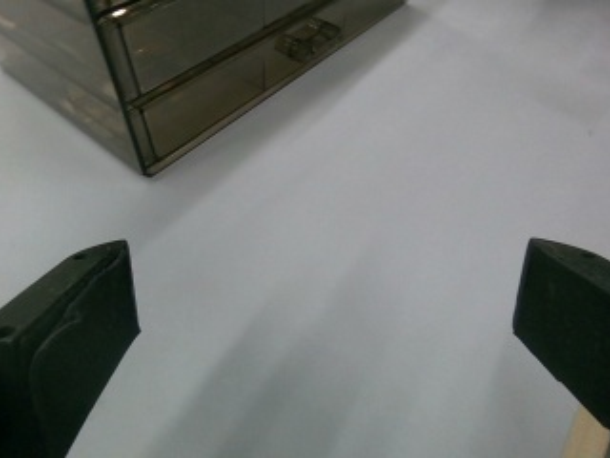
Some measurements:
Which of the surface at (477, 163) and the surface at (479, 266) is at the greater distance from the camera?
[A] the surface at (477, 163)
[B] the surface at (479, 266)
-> A
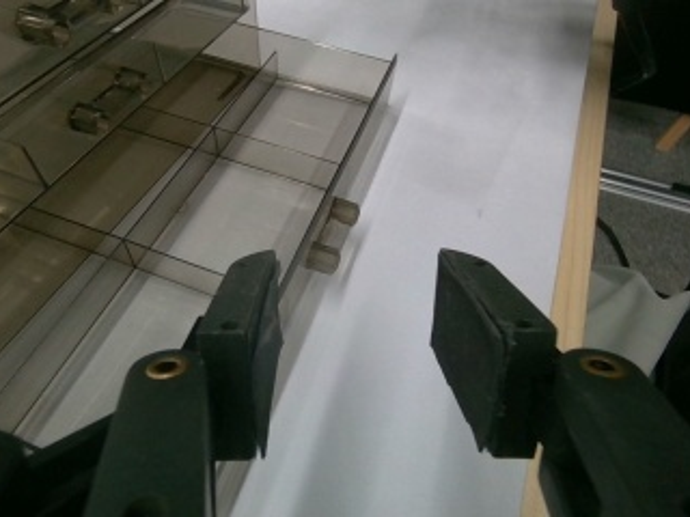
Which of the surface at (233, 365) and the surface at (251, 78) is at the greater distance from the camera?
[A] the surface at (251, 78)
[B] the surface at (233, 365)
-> A
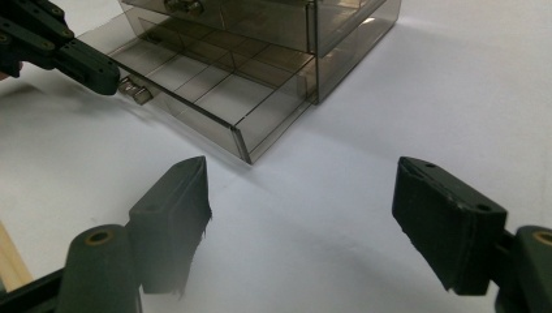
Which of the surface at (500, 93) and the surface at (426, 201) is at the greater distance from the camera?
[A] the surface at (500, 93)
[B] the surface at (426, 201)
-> A
